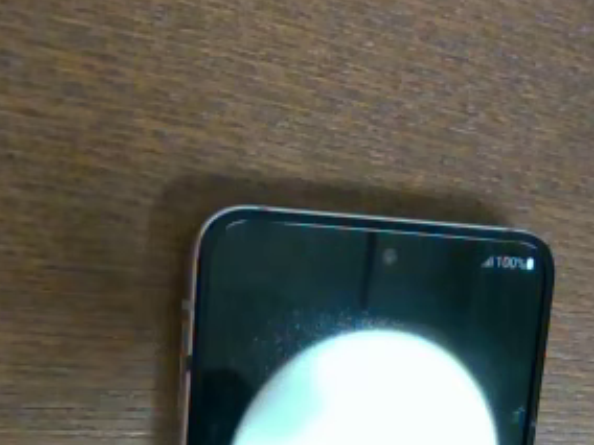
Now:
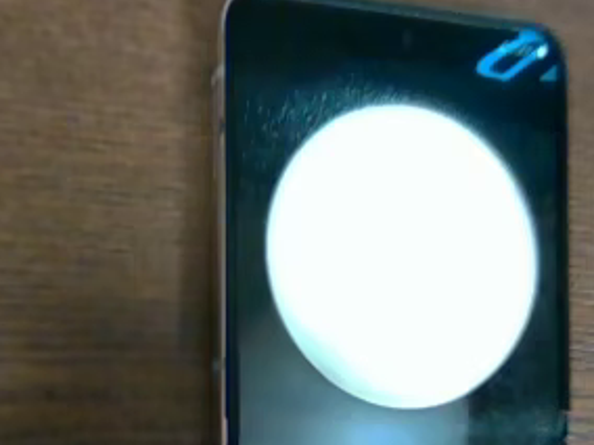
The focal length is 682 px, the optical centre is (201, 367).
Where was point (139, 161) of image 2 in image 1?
[104, 385]
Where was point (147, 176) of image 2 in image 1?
[112, 399]
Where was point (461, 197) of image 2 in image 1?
[427, 420]
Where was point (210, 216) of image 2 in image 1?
[174, 434]
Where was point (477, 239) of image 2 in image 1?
out of view
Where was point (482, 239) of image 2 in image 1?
out of view
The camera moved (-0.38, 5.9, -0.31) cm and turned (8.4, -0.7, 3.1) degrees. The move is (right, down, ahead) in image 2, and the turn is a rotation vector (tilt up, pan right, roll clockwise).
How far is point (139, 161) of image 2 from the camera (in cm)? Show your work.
Same point in image 1: (104, 385)
Lens distortion: small
Without the rotation = (104, 385) rotated by (-8.4, 0.7, -3.1) degrees = (115, 491)
Disparity in y = 491 - 161 = 330 px
Pixels from centre = 491 - 367 = 124 px
Depth = (focal length · move down - pixels from centre · move ahead) / disparity = (682 · 5.9 - 124 · (-0.31)) / 330 = (4023.8 - (-38.44)) / 330 = 4062.24 / 330 = 12.3 cm
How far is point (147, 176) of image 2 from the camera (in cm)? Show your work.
Same point in image 1: (112, 399)
Lens distortion: small
Without the rotation = (112, 399) rotated by (-8.4, 0.7, -3.1) degrees = (124, 505)
Disparity in y = 505 - 176 = 329 px
Pixels from centre = 505 - 367 = 138 px
Depth = (focal length · move down - pixels from centre · move ahead) / disparity = (682 · 5.9 - 138 · (-0.31)) / 329 = (4023.8 - (-42.78)) / 329 = 4066.58 / 329 = 12.4 cm
